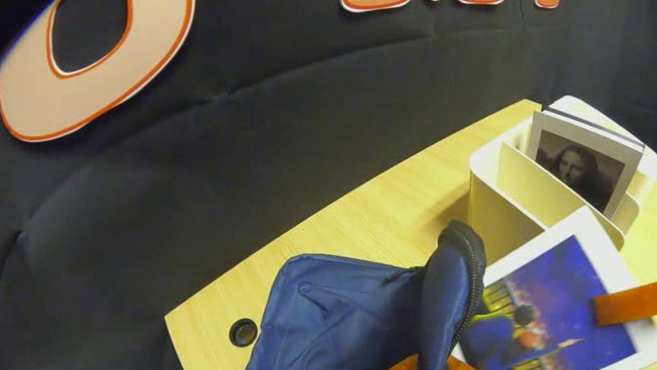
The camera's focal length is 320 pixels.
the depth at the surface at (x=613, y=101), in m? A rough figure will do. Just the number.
0.95

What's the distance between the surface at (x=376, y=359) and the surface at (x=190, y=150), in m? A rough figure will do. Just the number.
0.36

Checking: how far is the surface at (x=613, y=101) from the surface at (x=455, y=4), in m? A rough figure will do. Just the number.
1.16

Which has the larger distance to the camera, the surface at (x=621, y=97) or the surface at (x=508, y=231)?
surface at (x=621, y=97)

